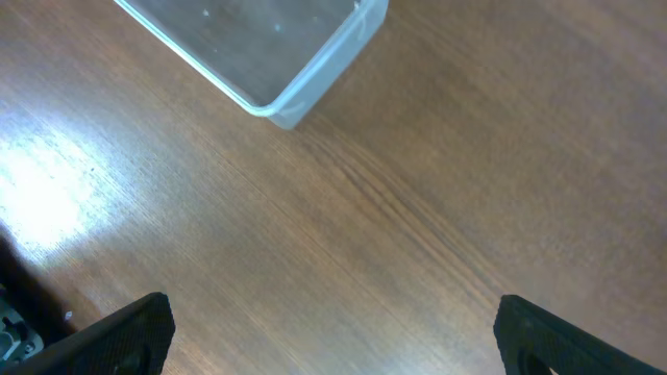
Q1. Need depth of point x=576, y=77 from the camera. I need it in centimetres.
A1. 34.3

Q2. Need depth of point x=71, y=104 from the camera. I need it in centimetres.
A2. 38.6

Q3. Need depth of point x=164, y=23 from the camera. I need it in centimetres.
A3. 38.4

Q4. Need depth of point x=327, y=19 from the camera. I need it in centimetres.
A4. 36.8

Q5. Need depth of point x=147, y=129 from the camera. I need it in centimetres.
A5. 37.6

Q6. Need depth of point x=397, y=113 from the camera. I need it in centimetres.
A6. 35.4

